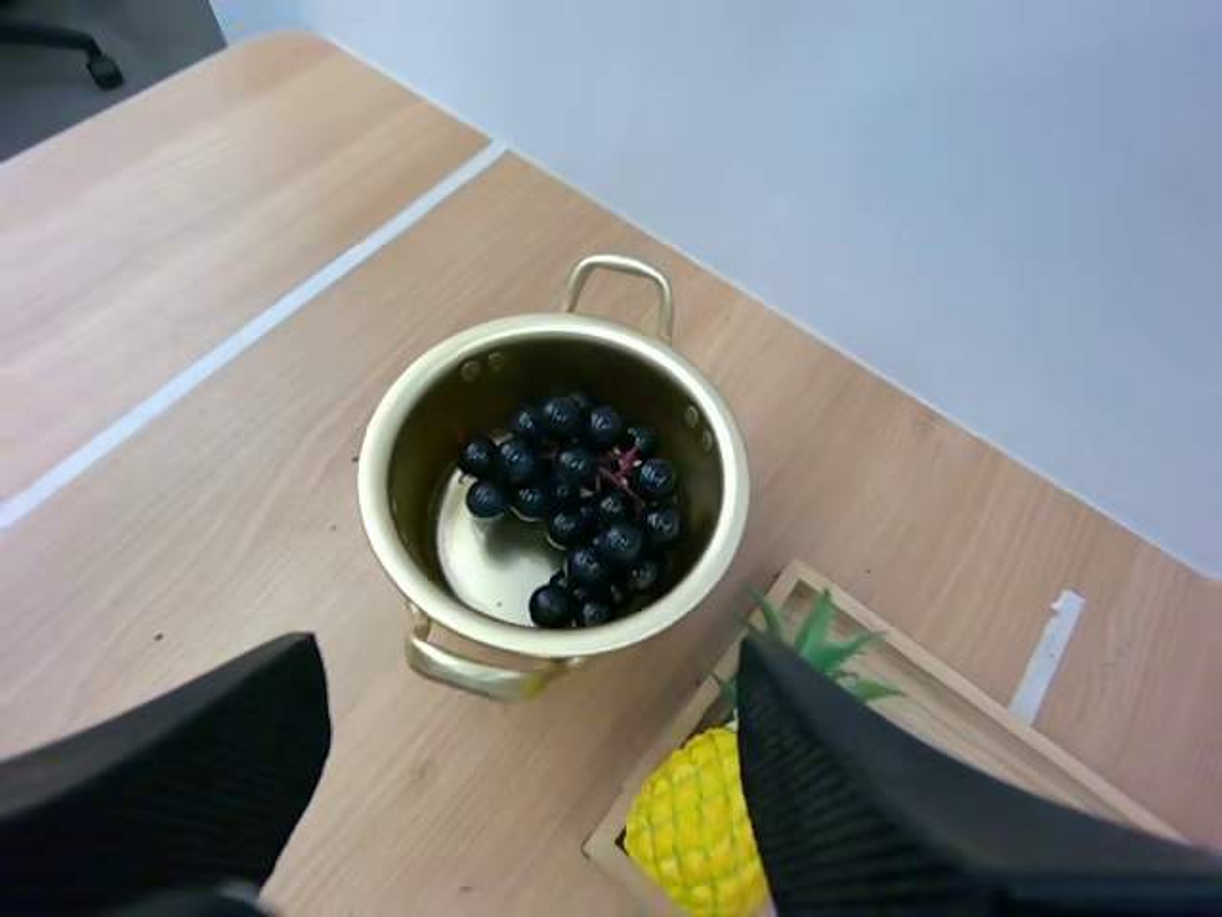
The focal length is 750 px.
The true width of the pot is sixteen centimetres.
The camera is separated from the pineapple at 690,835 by twenty-six centimetres.
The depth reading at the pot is thirty-six centimetres.
